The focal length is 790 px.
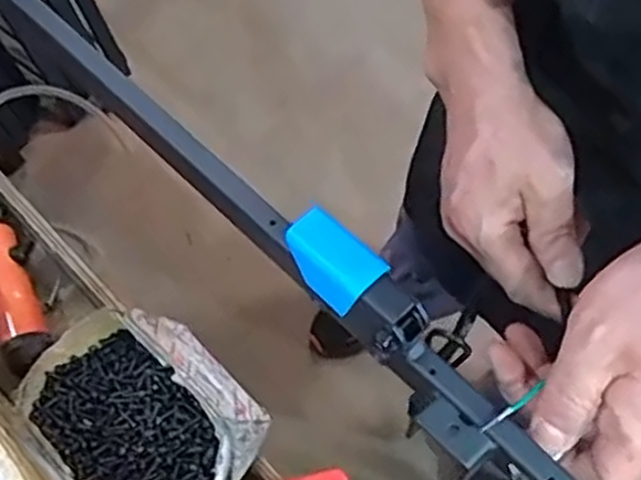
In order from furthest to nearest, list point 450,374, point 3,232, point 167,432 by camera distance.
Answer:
point 3,232 > point 167,432 > point 450,374

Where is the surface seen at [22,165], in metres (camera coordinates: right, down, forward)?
(-0.592, -0.144, 1.585)

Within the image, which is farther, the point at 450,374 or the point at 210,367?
the point at 210,367

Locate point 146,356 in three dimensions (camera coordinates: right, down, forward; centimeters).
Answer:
(-13.8, 9.3, 61.9)

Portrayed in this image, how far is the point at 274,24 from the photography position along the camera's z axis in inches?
73.61

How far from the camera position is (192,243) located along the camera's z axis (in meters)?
1.544

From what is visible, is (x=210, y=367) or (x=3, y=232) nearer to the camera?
(x=210, y=367)

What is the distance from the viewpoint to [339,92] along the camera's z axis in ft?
6.020

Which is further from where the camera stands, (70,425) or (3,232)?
(3,232)

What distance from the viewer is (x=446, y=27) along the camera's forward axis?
0.473 m

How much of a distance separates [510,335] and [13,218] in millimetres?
514

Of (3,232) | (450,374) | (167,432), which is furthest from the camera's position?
(3,232)

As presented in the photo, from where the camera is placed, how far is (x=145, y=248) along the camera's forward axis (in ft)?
4.951

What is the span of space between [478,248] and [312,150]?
1393 mm

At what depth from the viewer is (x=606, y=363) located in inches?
15.10

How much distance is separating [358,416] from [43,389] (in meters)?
0.773

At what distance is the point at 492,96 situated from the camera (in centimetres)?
45.9

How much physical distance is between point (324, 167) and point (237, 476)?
4.462 ft

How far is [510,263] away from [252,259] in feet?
3.584

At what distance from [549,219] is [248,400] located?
10.89 inches

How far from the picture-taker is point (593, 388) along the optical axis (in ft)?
1.273

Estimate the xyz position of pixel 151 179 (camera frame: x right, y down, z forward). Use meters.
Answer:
(-0.346, -0.119, 1.631)

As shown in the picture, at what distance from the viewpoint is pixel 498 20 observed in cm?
45.8
